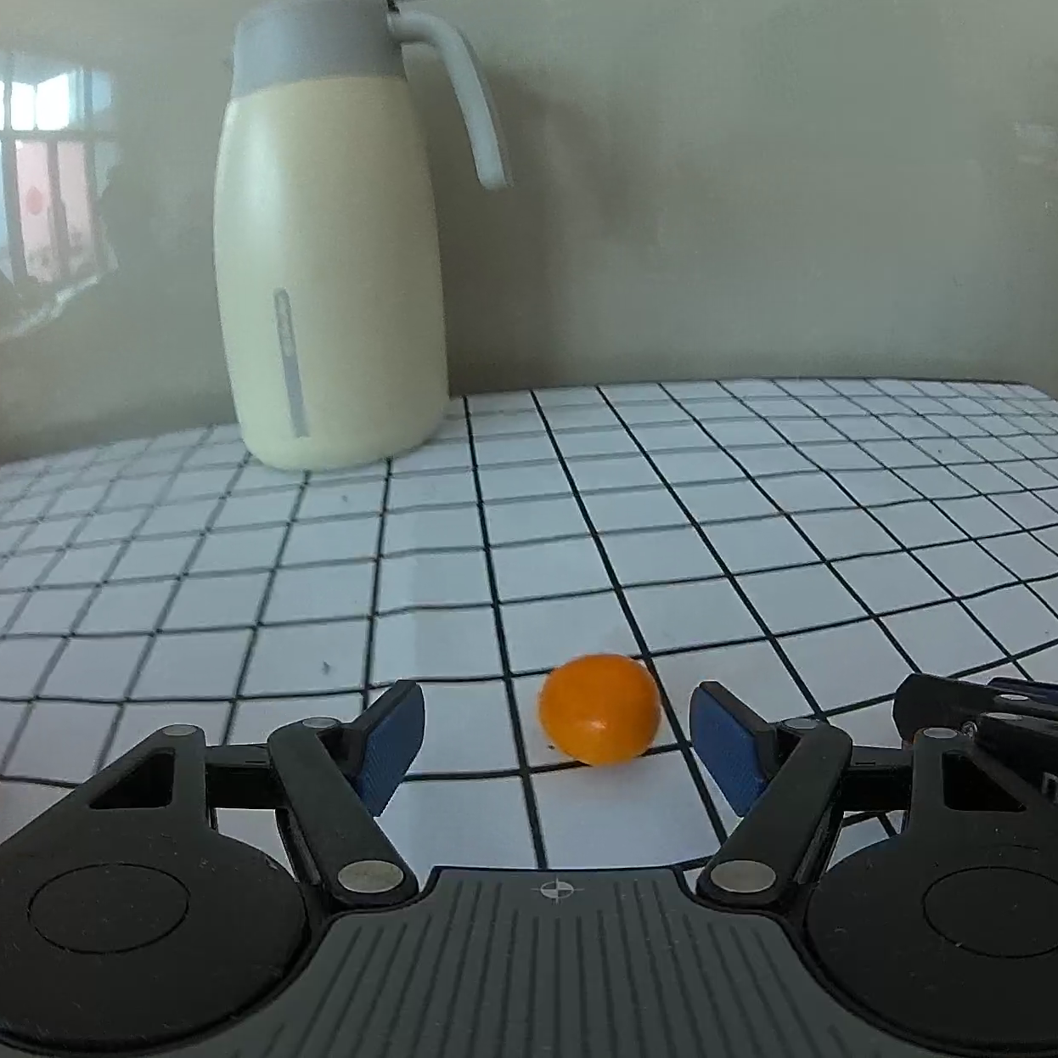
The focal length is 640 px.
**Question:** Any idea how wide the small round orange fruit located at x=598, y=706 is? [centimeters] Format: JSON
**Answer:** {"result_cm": 3.3}

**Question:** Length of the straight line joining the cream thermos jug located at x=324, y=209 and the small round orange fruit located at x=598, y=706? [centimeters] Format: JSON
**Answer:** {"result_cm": 26.3}

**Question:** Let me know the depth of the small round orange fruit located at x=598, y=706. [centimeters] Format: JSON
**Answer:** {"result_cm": 16.1}

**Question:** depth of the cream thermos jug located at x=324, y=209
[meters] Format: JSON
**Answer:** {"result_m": 0.266}

